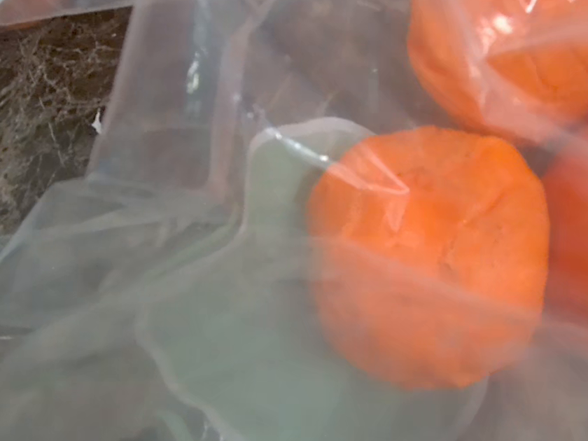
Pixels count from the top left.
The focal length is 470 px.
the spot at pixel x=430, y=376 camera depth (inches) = 4.4
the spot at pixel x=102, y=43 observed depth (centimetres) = 23.4
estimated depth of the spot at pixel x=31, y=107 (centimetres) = 22.4
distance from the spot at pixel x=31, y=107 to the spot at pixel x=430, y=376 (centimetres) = 19.8
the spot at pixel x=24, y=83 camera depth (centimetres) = 23.0
